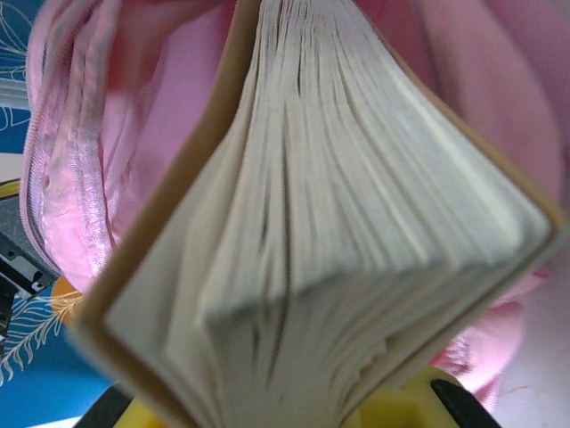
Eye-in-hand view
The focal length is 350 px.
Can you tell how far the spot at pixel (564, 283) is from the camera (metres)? 0.172 metres
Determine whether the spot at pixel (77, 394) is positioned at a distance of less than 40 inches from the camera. Yes
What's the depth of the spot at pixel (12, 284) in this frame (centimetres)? 20.7 centimetres
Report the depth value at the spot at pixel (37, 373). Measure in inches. 25.0 inches
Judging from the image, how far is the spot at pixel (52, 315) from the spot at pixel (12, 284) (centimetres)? 56.8 centimetres
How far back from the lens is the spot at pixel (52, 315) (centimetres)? 67.3 centimetres
